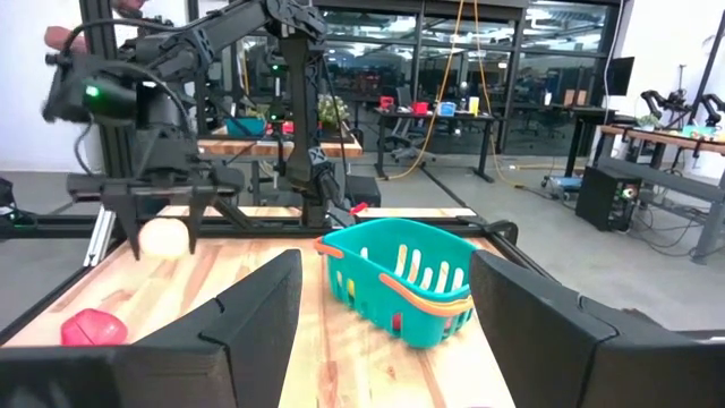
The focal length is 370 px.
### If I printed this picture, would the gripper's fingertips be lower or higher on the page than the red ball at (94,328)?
higher

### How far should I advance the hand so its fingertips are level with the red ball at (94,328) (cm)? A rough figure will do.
~22 cm

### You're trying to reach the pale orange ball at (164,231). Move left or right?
left

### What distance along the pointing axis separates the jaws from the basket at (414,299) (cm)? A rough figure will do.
~26 cm

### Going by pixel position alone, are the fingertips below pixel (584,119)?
yes

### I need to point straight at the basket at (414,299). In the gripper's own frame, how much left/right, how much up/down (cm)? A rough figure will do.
right by 5 cm, down by 20 cm

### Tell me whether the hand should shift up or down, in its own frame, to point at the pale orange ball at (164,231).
down

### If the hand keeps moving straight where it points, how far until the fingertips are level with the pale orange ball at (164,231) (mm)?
~283 mm

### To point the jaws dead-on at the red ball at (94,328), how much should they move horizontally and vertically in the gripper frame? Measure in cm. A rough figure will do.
left by 30 cm, down by 21 cm

